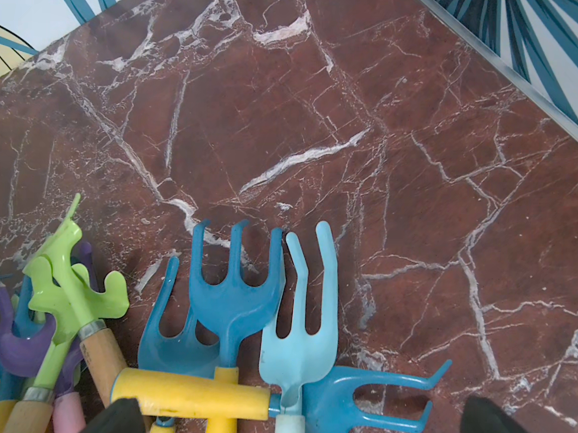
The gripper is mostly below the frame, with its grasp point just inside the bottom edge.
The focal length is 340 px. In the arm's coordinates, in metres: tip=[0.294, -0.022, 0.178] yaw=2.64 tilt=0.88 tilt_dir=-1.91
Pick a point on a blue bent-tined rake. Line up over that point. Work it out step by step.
Blue bent-tined rake: at (363, 421)
Spot straight below the gripper: (340, 394)
Gap right in the image ≈ 0.013 m
Gap up in the image ≈ -0.015 m
Image right, in the arm's axes = (cos(yaw), sin(yaw)) = (cos(2.64), sin(2.64)) = (-0.877, 0.481)
Image up, in the arm's axes = (-sin(yaw), cos(yaw)) = (-0.481, -0.877)
Move = gap right * image right + gap up * image up = 0.013 * (-0.877, 0.481) + (-0.015) * (-0.481, -0.877) = (-0.004, 0.019) m
New position = tip + move = (0.294, -0.022) + (-0.004, 0.019) = (0.290, -0.003) m
Length of the move = sqrt((-0.004)^2 + 0.019^2) = 0.019 m
Already lined up (within 0.02 m)? 0.019 < 0.02, so yes
